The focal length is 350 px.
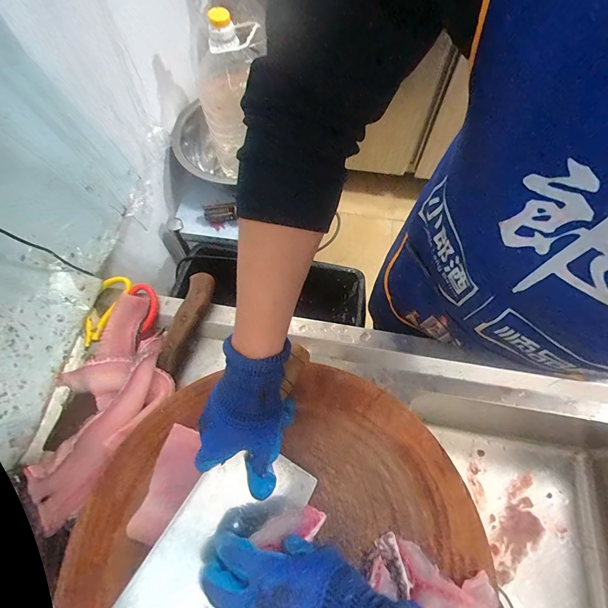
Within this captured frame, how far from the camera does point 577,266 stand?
0.21m

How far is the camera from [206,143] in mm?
957

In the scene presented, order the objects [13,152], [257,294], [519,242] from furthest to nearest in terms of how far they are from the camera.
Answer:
[13,152]
[257,294]
[519,242]

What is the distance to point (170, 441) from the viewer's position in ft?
1.28

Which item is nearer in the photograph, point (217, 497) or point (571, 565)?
point (217, 497)

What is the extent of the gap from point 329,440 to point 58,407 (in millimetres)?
382

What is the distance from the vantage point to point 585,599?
588 mm

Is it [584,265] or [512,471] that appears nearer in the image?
[584,265]

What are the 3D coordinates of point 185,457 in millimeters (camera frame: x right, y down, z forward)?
(-131, 169, 383)

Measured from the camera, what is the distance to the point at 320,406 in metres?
0.41

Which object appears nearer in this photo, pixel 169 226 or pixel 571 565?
pixel 571 565

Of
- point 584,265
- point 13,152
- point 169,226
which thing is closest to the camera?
point 584,265

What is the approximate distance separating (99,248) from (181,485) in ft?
1.34

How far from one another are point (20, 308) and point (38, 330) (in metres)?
0.04

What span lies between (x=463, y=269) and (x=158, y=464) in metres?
0.38

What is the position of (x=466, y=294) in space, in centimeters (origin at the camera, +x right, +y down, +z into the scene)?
(16.4, -1.0, 35.2)

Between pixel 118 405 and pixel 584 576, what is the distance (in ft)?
2.66

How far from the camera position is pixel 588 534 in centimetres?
62.2

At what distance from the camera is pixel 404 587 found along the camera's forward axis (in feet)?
1.08

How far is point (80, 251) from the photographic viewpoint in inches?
21.52

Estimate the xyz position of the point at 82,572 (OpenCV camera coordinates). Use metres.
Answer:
(-0.221, 0.267, 0.346)

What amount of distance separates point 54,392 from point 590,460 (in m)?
0.93

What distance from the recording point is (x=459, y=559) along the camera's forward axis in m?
0.35
